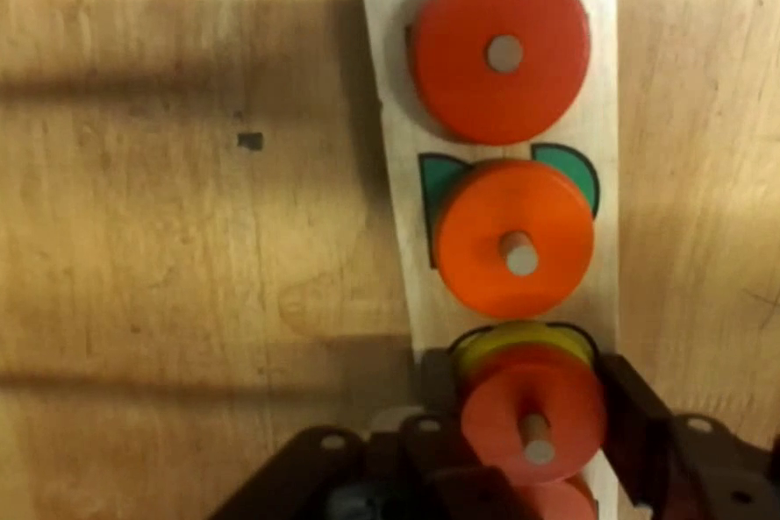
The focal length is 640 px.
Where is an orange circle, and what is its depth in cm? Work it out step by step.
Position in the image: (557, 202)
Endpoints: (458, 301), (568, 179)
Size in the image = sqrt((568 - 458)^2 + (301 - 179)^2) = 164 px
Physical size: about 3.5 cm
Distance from the camera = focal length * physical size / size in the image = 640 * 3.5 / 164 = 13.7 cm
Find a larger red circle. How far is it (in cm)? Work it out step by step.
Position in the image: (459, 89)
Endpoints: (411, 69), (587, 69)
Size in the image = 587 - 411 = 176 px
Physical size: about 3.4 cm
Distance from the camera = focal length * physical size / size in the image = 640 * 3.4 / 176 = 12.4 cm
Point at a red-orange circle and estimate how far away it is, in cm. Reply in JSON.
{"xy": [490, 430], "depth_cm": 14.9}
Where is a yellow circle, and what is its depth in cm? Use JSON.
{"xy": [521, 336], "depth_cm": 15.4}
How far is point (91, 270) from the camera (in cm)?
17.3
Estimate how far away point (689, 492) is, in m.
0.108
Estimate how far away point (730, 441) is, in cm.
12.3
